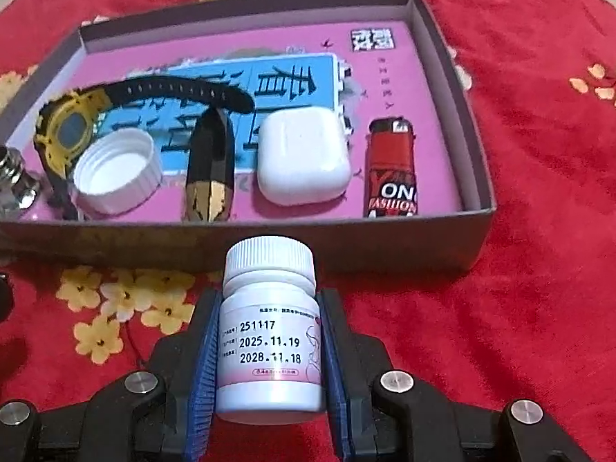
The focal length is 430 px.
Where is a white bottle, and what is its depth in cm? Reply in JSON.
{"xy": [271, 379], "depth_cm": 8.7}
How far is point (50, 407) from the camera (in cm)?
15.2
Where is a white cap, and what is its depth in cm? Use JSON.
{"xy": [117, 173], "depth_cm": 22.9}
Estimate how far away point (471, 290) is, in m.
0.16
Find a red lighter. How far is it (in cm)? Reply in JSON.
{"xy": [390, 157], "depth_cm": 19.7}
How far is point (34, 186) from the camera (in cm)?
23.7
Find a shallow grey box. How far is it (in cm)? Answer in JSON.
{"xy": [424, 241], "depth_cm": 15.8}
